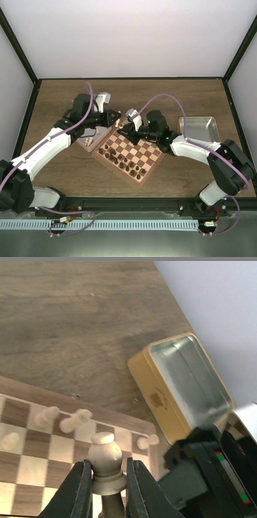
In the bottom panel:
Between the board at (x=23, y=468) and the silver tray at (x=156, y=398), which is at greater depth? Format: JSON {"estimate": "silver tray"}
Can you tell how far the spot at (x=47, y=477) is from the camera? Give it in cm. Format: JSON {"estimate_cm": 26.9}
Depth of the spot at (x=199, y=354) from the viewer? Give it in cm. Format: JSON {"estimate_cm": 56.0}
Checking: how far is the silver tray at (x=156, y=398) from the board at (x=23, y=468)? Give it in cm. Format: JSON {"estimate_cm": 25.3}
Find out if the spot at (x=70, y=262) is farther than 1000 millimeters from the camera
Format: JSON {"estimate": false}
